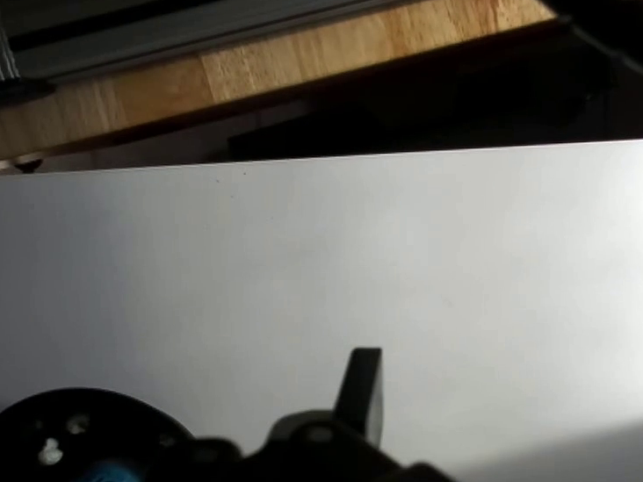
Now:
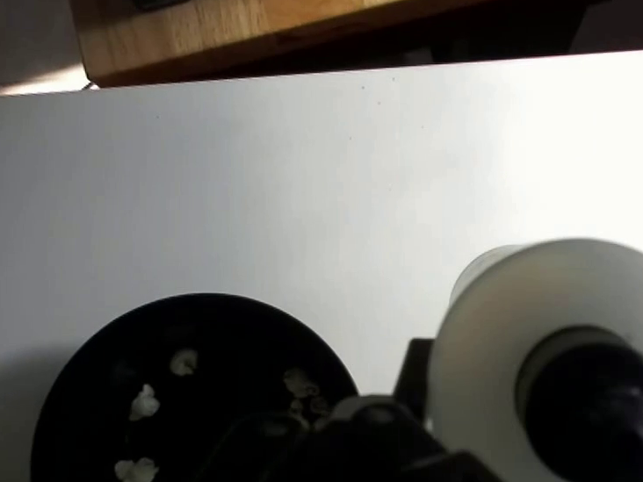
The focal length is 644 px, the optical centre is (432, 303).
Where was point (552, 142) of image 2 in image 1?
[389, 234]
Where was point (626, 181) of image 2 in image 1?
[454, 270]
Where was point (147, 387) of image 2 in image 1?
[50, 441]
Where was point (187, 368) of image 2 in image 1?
[80, 428]
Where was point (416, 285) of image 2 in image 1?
[272, 358]
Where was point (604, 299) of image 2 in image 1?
out of view
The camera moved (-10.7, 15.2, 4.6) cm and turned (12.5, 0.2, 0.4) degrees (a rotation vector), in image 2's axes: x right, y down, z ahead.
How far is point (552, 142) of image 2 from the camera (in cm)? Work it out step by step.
Same point in image 1: (389, 234)
Lens distortion: small
Without the rotation = (389, 234) rotated by (-12.5, -0.2, -0.4) degrees = (387, 375)
Parallax in y = 375 - 142 = 233 px
Pixels from centre = 375 - 303 = 72 px
Depth = (focal length * move down - pixels from centre * move ahead) / parallax = (644 * 15.2 - 72 * 4.6) / 233 = (9788.8 - 331.2) / 233 = 9457.6 / 233 = 40.6 cm
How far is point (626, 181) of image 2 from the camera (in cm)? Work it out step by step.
Same point in image 1: (454, 270)
Lens distortion: small
Without the rotation = (454, 270) rotated by (-12.5, -0.2, -0.4) degrees = (452, 411)
Parallax in y = 411 - 181 = 230 px
Pixels from centre = 411 - 303 = 108 px
Depth = (focal length * move down - pixels from centre * move ahead) / parallax = (644 * 15.2 - 108 * 4.6) / 230 = (9788.8 - 496.8) / 230 = 9292 / 230 = 40.4 cm
